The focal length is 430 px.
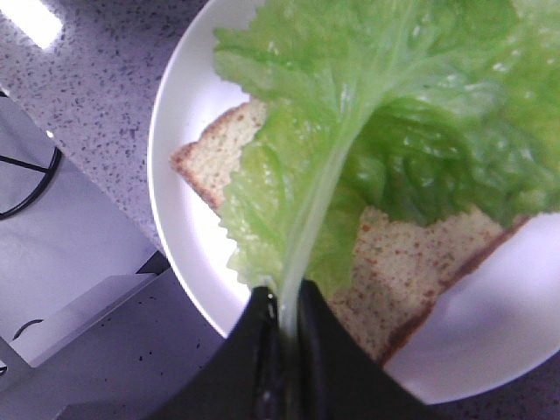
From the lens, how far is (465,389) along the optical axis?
0.15 meters

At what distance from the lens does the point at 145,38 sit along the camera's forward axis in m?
0.20

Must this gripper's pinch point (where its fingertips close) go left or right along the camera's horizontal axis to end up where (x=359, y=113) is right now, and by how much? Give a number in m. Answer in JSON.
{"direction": "right", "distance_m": 0.020}

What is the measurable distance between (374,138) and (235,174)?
44 millimetres

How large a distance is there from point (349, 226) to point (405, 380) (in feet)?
0.23

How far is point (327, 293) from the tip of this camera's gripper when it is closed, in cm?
2.0

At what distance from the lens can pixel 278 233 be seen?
121 millimetres

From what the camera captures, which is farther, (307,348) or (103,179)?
(103,179)

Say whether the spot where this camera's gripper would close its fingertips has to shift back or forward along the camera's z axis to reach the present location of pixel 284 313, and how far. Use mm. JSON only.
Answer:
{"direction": "back", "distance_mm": 20}

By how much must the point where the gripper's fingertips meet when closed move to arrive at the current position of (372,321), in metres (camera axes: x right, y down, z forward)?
(0.032, 0.013, 0.043)

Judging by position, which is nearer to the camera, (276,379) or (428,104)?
(276,379)

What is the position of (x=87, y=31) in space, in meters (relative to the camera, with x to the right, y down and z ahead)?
(-0.092, -0.081, 0.211)

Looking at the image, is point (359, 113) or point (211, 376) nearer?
point (211, 376)

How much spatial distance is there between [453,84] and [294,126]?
0.149ft

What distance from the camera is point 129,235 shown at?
3.611 ft

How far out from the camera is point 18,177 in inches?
45.61

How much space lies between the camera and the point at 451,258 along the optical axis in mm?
157

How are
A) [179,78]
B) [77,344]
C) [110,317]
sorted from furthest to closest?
[110,317] > [77,344] > [179,78]

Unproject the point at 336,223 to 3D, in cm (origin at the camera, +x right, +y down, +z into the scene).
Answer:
(1.8, 0.7, 13.0)

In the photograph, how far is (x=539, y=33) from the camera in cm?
11.7

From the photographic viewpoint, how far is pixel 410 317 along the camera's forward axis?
0.519ft

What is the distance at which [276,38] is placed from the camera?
5.33 inches

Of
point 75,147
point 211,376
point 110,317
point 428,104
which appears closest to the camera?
point 211,376

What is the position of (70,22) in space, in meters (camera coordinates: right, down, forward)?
(-0.101, -0.087, 0.213)

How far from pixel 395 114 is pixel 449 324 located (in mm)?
93

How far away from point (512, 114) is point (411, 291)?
0.07 metres

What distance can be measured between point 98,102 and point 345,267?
144 mm
